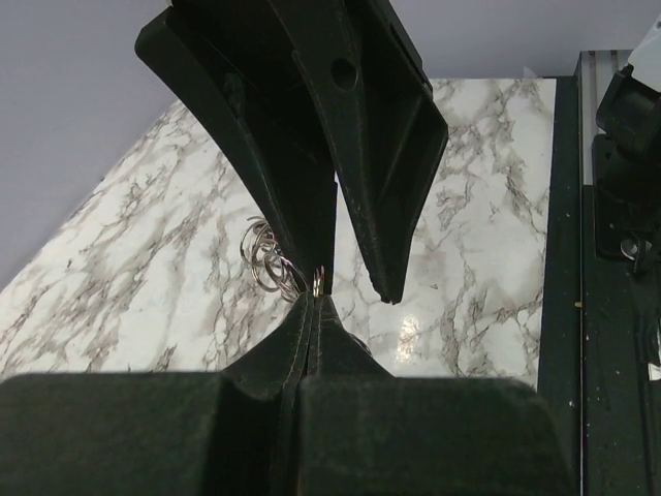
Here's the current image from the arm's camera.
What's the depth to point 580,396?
Roughly 35.1 cm
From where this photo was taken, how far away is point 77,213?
Roughly 66.5 cm
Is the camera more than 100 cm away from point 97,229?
Nope
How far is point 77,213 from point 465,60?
Roughly 70.8 cm
